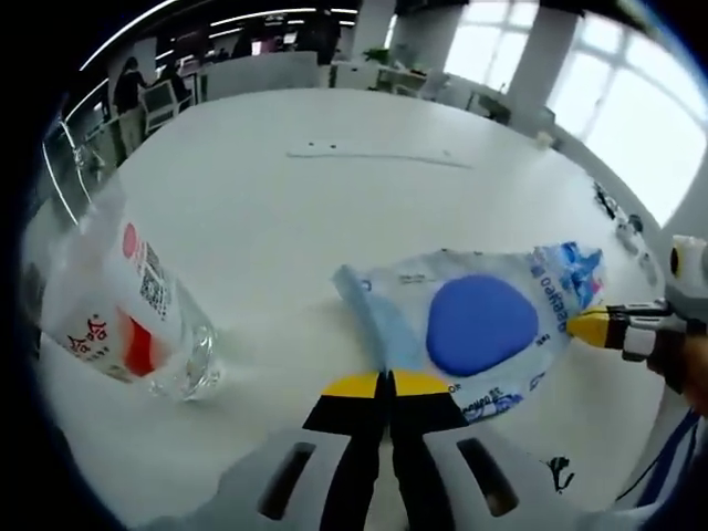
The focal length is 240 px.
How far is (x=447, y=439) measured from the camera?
5.5cm

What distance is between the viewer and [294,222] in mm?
198

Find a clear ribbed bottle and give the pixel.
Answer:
[127, 326]

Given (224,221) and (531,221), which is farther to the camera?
(531,221)

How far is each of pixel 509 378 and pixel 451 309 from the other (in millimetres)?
69

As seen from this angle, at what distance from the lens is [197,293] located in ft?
0.456

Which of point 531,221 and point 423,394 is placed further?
point 531,221

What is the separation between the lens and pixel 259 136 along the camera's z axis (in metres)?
0.305

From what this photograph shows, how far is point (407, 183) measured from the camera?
0.273m

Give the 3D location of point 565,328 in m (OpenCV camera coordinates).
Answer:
(0.179, 0.053, 0.167)

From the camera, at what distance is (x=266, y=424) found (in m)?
0.103

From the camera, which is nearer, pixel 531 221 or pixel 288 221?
pixel 288 221

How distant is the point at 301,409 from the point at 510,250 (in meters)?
0.251

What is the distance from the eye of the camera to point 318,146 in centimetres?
29.9

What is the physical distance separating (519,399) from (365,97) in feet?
2.538

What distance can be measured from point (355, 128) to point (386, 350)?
0.388m

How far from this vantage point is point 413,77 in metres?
2.142

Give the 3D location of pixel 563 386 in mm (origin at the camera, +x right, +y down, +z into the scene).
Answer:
(169, 103, 144)
